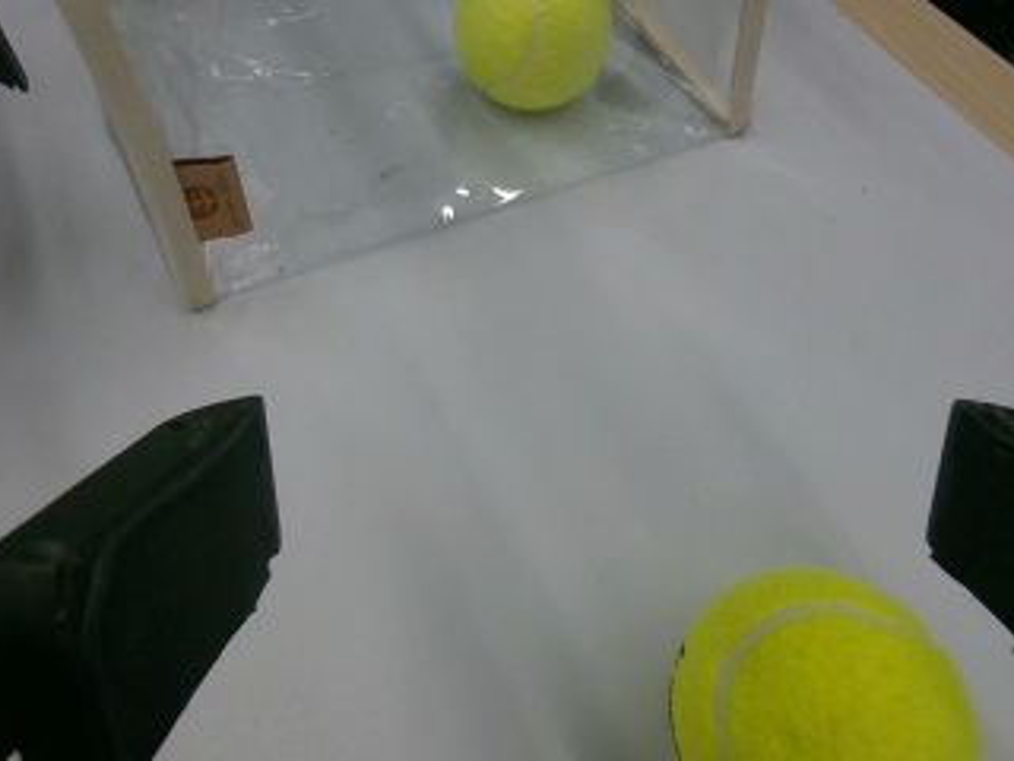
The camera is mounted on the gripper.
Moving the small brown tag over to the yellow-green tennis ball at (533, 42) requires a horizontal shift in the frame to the right.
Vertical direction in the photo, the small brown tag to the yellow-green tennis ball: up.
